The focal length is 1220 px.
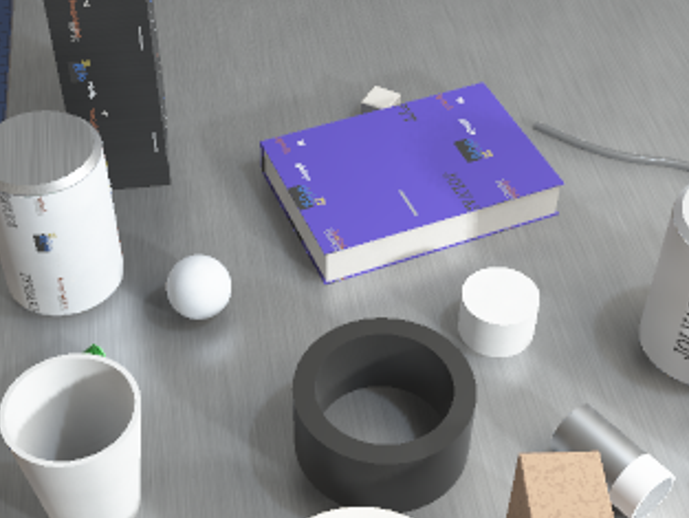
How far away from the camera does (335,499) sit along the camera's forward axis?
663mm

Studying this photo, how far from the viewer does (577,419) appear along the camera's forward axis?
26.22 inches

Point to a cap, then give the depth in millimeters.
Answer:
(498, 311), 723 millimeters

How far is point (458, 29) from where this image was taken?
38.25 inches

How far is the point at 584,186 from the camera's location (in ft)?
2.773

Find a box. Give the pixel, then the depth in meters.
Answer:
[104,20], 0.739 meters

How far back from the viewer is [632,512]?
0.642 metres

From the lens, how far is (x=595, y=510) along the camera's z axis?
1.895 ft

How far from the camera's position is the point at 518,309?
72.4cm
